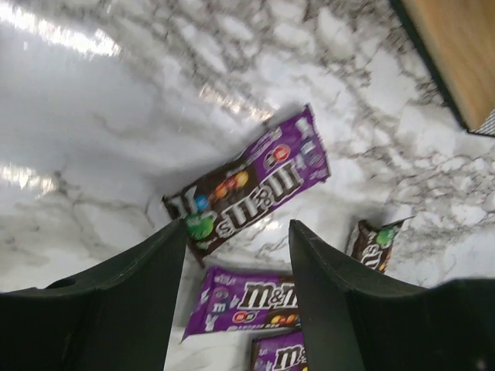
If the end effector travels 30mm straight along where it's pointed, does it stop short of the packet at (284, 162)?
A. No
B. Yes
B.
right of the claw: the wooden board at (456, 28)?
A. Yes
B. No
A.
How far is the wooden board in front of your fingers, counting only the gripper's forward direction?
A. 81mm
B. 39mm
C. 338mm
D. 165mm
D.
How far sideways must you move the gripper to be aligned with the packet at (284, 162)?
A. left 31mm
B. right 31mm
B.
